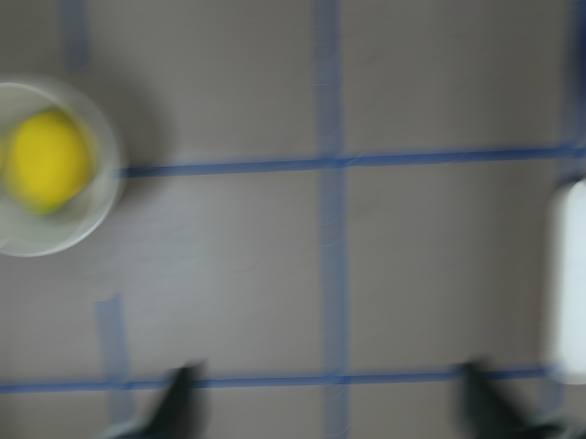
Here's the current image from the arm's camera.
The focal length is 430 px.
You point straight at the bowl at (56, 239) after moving 9.2 inches to the left and 0.5 inches up.
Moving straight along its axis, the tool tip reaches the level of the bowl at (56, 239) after 9.2 inches.
